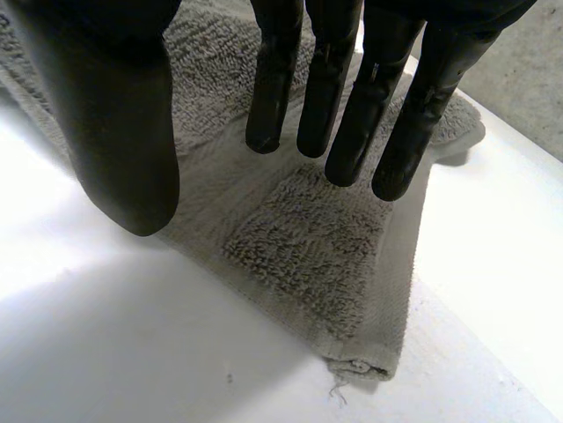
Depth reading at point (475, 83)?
~59.2 cm.
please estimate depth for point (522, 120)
~55.7 cm.
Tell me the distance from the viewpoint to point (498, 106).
~57.5 cm.
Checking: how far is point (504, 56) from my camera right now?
~55.6 cm.
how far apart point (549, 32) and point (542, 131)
~14.5 cm.
